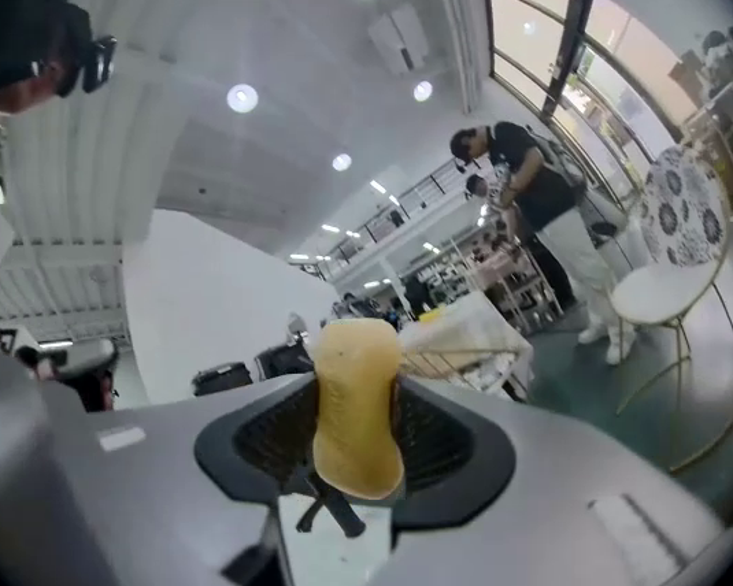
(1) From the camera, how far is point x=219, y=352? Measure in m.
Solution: Somewhere near 2.136 m.
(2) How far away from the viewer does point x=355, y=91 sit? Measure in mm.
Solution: Around 3666 mm.
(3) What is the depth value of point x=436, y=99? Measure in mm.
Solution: About 4294 mm.
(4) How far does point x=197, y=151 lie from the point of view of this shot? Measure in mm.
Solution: Approximately 3307 mm.
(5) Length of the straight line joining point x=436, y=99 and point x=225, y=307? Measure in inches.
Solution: 280.3 in or so.
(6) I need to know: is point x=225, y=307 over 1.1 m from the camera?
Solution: yes
